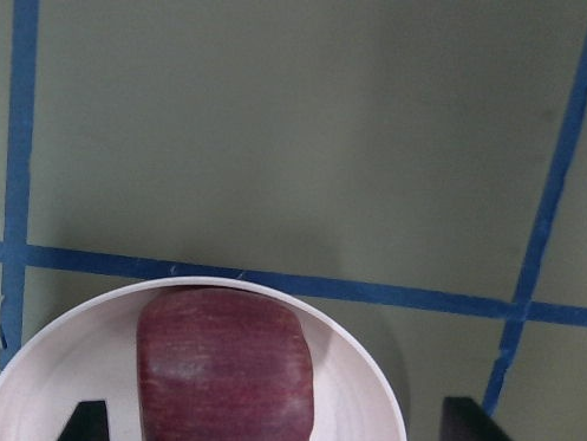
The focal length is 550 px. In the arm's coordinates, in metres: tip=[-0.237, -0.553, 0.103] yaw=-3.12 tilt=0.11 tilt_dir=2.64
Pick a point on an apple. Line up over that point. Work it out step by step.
Apple: at (224, 363)
Where the gripper would land: (259, 373)
Gap right in the image: about -0.012 m
Gap up in the image: about 0.003 m
Image right, in the arm's axes = (cos(yaw), sin(yaw)) = (cos(-3.12), sin(-3.12)) = (-1.000, -0.022)
Image up, in the arm's axes = (-sin(yaw), cos(yaw)) = (0.022, -1.000)
Move = gap right * image right + gap up * image up = -0.012 * (-1.000, -0.022) + 0.003 * (0.022, -1.000) = (0.012, -0.003) m
Goal = tip + move = (-0.237, -0.553) + (0.012, -0.003) = (-0.225, -0.556) m
Distance to move = sqrt(0.012^2 + (-0.003)^2) = 0.012 m
Lined up before moving (within 0.02 m)? 0.012 < 0.02, so yes
